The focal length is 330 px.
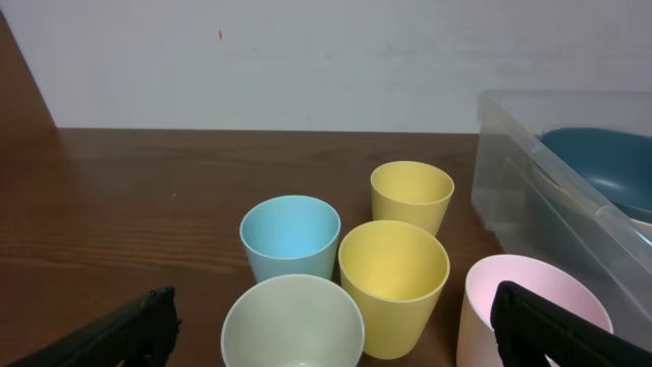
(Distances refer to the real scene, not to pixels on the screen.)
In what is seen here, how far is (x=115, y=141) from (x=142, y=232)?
28.7 centimetres

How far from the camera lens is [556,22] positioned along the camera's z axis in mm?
497

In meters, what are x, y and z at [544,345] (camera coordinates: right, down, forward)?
(0.041, 0.031, 0.062)

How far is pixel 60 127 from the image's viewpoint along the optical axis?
0.62m

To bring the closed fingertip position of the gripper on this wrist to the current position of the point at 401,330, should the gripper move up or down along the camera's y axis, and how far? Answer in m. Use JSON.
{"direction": "down", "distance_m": 0.065}

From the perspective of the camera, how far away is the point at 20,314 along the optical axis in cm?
28.2

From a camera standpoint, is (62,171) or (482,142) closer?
(482,142)

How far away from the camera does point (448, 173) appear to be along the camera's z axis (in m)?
0.48

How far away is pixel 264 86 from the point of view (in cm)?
56.6

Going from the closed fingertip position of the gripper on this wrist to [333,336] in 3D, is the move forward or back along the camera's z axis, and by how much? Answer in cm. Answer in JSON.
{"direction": "forward", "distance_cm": 11.7}

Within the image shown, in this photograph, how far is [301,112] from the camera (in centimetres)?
59.0

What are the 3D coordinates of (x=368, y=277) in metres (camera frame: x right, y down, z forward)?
(0.034, 0.079, 0.280)

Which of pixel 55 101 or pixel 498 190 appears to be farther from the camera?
pixel 55 101

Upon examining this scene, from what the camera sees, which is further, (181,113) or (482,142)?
(181,113)

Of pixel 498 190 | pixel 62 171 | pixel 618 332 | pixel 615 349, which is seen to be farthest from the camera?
pixel 62 171

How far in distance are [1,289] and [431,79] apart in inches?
23.63

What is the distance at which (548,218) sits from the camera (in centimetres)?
25.4

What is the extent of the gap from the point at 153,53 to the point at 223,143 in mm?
186

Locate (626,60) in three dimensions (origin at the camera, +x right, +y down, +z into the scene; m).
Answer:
(0.474, -0.197, 0.522)

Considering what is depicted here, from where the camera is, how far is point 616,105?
0.37m

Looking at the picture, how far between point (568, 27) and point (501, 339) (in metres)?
0.60

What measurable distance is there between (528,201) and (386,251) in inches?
5.26

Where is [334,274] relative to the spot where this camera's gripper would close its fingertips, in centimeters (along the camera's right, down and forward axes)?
(0.6, 4.4, 19.1)

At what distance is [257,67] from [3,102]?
0.41 meters

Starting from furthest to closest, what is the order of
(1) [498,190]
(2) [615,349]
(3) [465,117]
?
(3) [465,117]
(1) [498,190]
(2) [615,349]

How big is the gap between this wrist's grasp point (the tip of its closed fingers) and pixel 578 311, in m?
0.19

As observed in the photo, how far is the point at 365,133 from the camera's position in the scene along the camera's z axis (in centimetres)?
60.4
